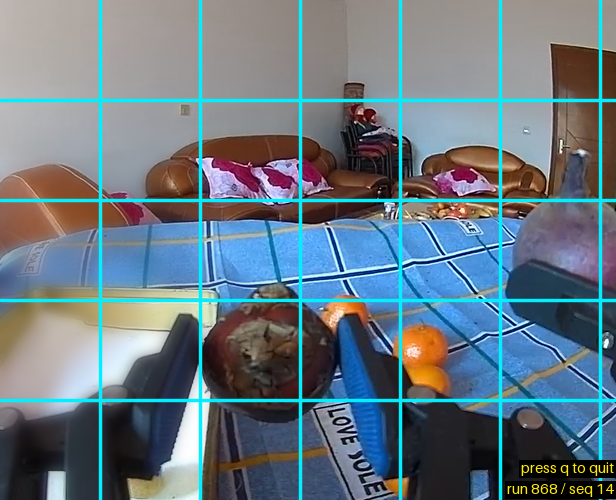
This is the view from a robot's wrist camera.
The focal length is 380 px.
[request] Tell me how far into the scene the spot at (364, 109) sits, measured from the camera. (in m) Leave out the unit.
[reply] 4.19
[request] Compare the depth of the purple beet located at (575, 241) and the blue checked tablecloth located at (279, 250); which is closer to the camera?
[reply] purple beet
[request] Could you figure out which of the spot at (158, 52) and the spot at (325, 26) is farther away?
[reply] spot at (325, 26)
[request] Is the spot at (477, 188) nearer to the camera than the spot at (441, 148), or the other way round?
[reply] spot at (477, 188)
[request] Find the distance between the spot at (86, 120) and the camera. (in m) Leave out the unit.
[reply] 2.12
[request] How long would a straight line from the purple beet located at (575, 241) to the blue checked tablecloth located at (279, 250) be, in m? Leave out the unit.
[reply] 0.38
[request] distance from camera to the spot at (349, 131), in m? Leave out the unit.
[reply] 4.13
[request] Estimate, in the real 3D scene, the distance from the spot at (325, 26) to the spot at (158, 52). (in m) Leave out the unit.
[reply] 2.39
